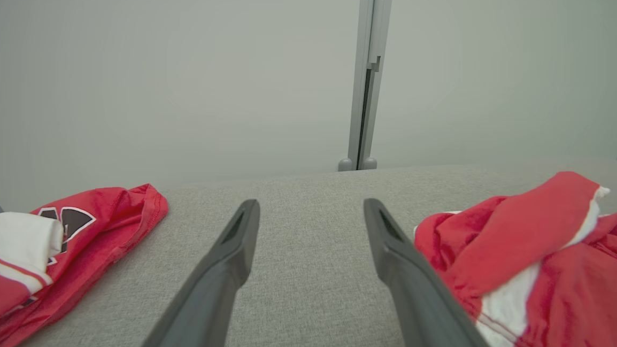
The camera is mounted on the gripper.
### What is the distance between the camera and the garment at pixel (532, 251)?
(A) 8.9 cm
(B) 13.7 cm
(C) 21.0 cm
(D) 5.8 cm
(B) 13.7 cm

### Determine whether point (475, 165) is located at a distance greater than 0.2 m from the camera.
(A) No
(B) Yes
(B) Yes

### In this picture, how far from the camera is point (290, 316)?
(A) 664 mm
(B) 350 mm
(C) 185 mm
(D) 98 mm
(C) 185 mm

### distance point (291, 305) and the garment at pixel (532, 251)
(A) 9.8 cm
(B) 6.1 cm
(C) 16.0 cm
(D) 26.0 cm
(C) 16.0 cm

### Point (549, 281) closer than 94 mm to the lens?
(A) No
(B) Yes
(A) No

